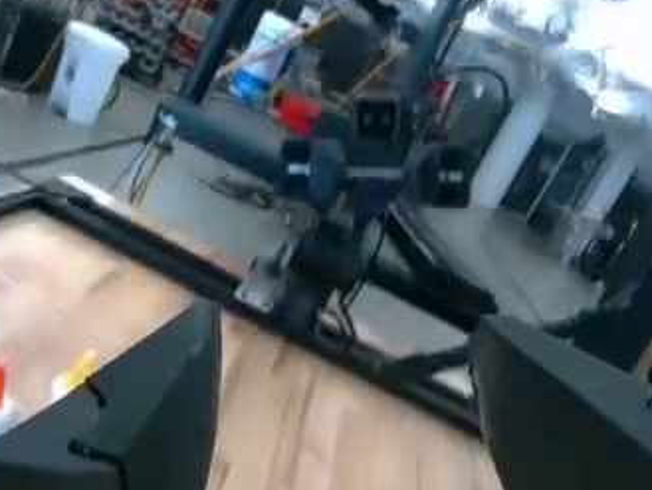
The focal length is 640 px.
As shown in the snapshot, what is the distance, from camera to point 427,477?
55.4 centimetres

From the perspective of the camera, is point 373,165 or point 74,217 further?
point 74,217

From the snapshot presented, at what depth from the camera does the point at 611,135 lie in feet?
11.430

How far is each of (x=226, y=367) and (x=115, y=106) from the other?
3.420 meters

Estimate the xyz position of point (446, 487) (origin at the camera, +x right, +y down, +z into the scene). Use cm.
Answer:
(10.1, 20.4, 55.3)

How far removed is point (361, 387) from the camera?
63.5 centimetres

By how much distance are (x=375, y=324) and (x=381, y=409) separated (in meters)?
0.177

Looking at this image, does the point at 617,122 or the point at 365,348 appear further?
the point at 617,122

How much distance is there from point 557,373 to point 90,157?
10.048ft

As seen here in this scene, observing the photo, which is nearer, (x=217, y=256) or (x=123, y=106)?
(x=217, y=256)

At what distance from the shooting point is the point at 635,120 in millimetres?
3439

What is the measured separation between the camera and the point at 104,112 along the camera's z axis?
11.355 ft

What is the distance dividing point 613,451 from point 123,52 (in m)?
3.488

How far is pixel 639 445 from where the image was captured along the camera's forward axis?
0.067 metres

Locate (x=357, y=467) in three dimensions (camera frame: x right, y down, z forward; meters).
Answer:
(0.025, 0.178, 0.523)

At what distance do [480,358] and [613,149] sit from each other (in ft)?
12.324

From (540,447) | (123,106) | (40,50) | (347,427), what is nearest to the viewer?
(540,447)

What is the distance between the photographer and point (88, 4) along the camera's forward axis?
3676mm

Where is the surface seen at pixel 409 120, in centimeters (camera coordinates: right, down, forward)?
(7.7, -11.8, 60.5)

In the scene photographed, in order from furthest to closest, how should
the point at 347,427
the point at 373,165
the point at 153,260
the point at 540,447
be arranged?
the point at 153,260 → the point at 373,165 → the point at 347,427 → the point at 540,447

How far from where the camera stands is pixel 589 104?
11.406ft

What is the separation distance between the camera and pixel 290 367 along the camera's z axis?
0.611m

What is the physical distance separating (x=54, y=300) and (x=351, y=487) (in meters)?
0.290
